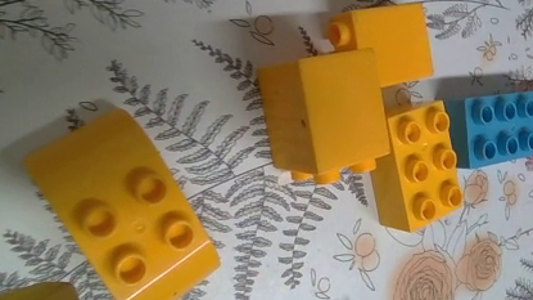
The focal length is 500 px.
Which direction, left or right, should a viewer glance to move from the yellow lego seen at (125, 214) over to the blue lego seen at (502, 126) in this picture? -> right
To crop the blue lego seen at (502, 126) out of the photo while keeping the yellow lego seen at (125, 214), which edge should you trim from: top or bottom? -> top
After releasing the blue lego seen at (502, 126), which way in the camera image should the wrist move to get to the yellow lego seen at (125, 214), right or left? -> left
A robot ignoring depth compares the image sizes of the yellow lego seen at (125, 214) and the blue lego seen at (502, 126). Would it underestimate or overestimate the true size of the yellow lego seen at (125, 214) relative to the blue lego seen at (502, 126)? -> overestimate
